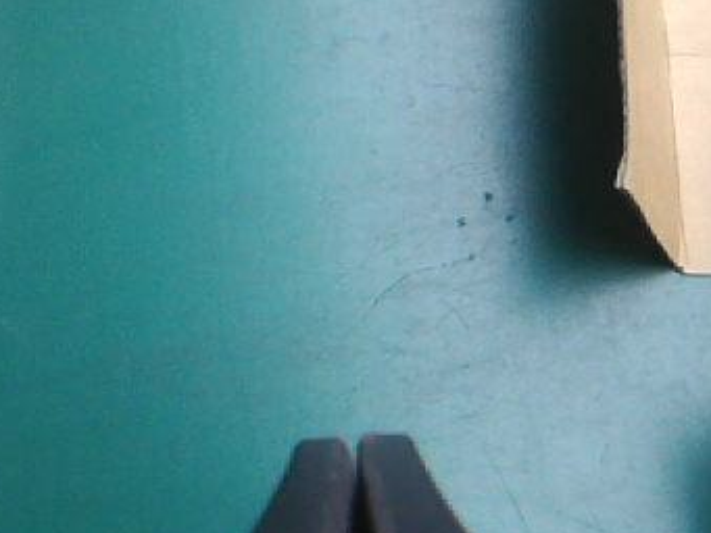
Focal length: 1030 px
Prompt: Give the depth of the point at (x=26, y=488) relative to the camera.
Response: Close to 326 millimetres.

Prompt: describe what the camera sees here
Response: A close view looking down at a scuffed teal-green surface, with part of a tan object at the upper right and dark gripper tips at the bottom.

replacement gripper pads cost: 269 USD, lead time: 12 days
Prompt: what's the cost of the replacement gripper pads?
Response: 269 USD

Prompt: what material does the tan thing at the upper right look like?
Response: It looks like cardboard.

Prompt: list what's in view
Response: A teal-green surface with dark specks and scratches, part of a tan cardboard object, and two dark gripper fingertips.

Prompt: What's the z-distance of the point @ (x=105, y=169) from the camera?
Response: Approximately 345 millimetres.

